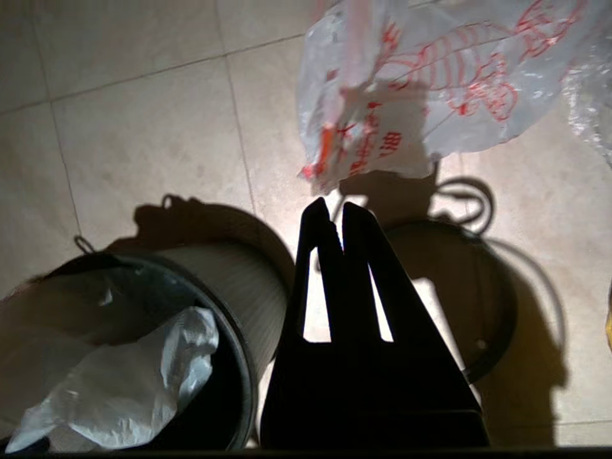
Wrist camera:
does the camera sit more than 81cm from the point at (213,236) no
Tell me the distance from the camera to the point at (380,48). Round it. around 33cm
what depth is the point at (222,64) at
Round it. around 61cm
